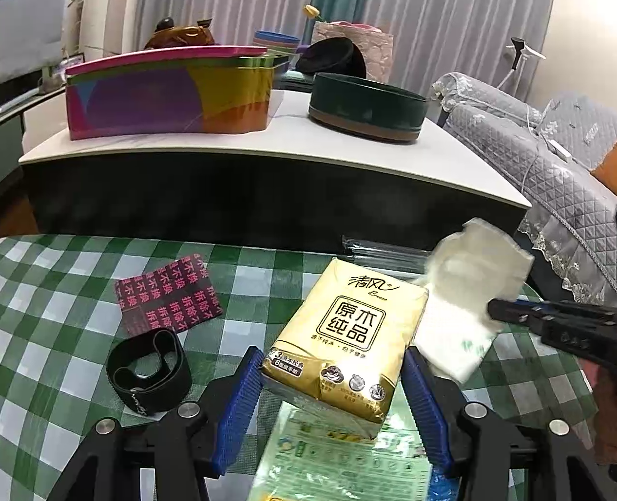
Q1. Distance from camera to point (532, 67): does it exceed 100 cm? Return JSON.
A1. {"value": true}

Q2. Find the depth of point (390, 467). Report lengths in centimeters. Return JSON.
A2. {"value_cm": 13.4}

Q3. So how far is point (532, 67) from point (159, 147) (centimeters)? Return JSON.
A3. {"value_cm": 255.2}

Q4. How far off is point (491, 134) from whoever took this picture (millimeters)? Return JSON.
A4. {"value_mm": 1012}

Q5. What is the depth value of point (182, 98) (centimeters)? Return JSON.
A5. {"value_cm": 23.3}

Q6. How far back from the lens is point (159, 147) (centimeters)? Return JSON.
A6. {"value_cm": 22.6}

